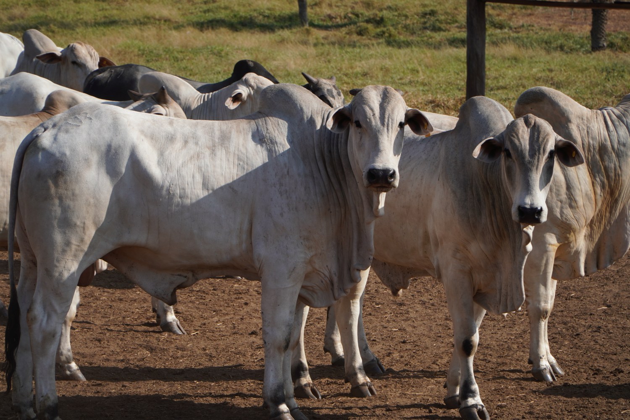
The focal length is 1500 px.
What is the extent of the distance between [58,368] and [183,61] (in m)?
28.3

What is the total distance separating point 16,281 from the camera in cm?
1369

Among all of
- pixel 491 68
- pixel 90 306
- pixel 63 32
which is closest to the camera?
pixel 90 306

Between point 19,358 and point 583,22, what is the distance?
5158 centimetres

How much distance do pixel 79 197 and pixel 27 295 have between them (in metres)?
1.02

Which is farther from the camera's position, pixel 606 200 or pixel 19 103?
pixel 19 103

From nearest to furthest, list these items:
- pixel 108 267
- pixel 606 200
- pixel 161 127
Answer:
1. pixel 161 127
2. pixel 606 200
3. pixel 108 267

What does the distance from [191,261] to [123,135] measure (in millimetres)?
798

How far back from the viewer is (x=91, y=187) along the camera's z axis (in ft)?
24.6

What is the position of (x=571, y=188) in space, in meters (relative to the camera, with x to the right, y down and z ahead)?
(1.74, -0.15, 10.17)

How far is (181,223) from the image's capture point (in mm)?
7848

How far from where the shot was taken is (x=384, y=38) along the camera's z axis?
4584 centimetres

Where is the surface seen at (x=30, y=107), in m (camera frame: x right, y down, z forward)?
(-2.70, -0.97, 14.19)

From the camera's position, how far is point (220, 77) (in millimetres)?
34031

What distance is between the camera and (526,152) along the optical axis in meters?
8.23

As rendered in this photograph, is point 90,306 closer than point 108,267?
Yes

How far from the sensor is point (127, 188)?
302 inches

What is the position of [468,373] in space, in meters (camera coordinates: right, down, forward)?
(0.92, 0.98, 8.92)

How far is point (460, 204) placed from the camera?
8.99 m

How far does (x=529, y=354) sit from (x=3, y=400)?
3785mm

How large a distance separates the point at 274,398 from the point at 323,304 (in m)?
0.66

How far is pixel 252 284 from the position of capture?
1493 centimetres

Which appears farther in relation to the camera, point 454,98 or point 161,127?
point 454,98
